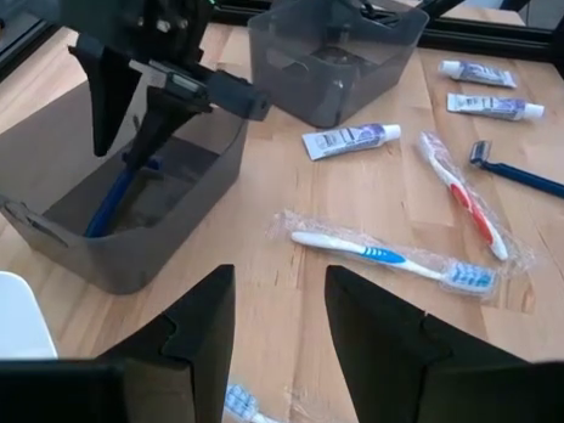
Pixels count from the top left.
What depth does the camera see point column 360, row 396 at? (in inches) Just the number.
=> 3.3
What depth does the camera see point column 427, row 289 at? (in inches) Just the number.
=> 12.7
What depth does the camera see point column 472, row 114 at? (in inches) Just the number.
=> 19.7
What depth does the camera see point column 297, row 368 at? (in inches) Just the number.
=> 10.5
